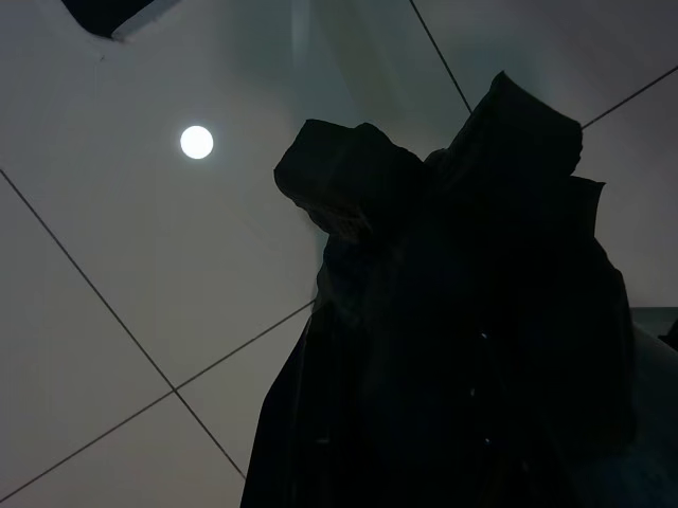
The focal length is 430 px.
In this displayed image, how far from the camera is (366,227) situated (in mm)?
84

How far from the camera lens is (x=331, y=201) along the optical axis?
8.3cm

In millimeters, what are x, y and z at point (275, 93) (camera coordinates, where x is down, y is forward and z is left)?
(-181, 495, 77)

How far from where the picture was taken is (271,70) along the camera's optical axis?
490 mm

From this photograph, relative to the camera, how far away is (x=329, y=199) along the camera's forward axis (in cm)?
8.3

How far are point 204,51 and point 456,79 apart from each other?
28.7 centimetres

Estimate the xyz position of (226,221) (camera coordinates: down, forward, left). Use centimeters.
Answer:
(-3.6, 53.0, 14.3)

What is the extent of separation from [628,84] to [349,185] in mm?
587

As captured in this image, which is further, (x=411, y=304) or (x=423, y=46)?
(x=423, y=46)

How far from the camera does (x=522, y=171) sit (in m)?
0.08

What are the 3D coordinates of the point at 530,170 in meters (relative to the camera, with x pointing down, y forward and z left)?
(-0.014, 0.077, -0.033)

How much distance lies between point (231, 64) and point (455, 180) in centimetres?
47.8

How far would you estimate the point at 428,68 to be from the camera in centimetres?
49.6

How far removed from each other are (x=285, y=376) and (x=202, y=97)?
1.569 ft

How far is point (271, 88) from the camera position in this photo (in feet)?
1.62

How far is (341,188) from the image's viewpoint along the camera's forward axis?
0.08 m

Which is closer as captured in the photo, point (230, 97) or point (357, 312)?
point (357, 312)

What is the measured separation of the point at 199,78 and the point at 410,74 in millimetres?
240

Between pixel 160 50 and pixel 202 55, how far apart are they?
47 millimetres

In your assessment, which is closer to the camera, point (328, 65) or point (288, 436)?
point (288, 436)

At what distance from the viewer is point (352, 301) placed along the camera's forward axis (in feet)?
0.28
